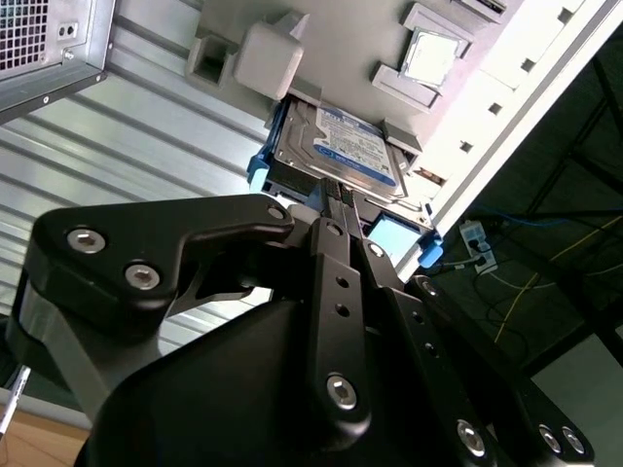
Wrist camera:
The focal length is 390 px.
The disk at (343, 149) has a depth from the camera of 10.0 inches.
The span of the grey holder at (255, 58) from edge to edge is 1.1 inches.
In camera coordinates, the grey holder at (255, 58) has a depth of 7.3 inches.
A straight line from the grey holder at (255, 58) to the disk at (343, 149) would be 3.5 inches long.
